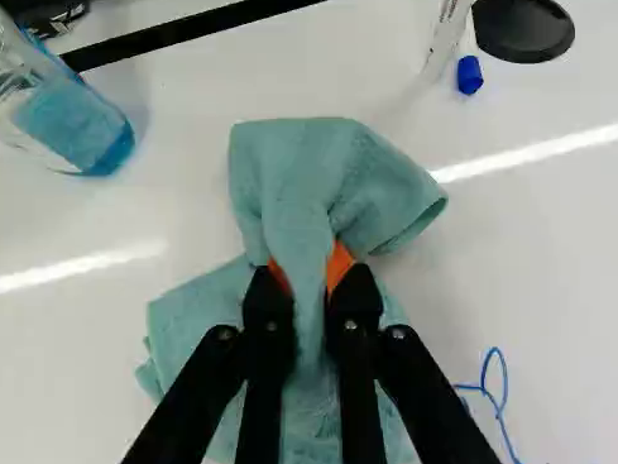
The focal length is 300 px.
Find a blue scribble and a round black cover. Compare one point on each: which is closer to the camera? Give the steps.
Blue scribble: at (506, 430), depth ≈ 16.7 cm
Round black cover: at (521, 28), depth ≈ 26.0 cm
Compare the depths: 16.7 < 26.0
Answer: blue scribble
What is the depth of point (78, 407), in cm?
19.4
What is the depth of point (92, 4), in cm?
33.0
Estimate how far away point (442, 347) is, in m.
0.185
